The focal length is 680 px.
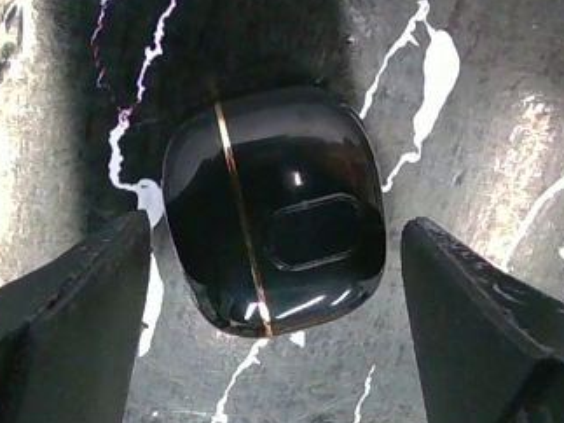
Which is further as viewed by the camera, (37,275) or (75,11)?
(75,11)

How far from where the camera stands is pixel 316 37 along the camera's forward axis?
14.5 centimetres

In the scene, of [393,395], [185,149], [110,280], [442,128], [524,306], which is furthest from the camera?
[393,395]

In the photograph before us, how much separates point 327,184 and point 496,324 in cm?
5.4

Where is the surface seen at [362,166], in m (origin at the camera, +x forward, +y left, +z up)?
(0.139, -0.016, 0.009)

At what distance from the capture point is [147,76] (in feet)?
0.469

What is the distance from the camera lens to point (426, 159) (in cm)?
16.1

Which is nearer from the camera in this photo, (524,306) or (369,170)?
(524,306)

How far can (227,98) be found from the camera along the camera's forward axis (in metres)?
0.139

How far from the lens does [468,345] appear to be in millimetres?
101

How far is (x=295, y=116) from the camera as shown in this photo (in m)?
0.135

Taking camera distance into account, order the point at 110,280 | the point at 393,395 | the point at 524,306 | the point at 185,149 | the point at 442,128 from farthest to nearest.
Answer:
the point at 393,395 > the point at 442,128 > the point at 185,149 > the point at 110,280 > the point at 524,306

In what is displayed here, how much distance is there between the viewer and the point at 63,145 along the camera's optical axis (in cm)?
14.7

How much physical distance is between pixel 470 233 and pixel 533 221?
0.055 feet

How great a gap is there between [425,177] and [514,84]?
30 mm

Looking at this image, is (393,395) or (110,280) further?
(393,395)

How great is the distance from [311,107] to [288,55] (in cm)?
1.6

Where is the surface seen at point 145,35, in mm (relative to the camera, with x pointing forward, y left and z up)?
(139, 28, 37)

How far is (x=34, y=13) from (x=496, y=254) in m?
0.123

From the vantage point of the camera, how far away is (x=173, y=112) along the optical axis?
0.147 meters

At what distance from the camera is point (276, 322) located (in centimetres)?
14.6

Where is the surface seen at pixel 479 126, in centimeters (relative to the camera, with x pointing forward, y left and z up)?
(15.9, -4.7, 2.0)

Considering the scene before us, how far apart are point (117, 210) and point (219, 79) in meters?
0.038
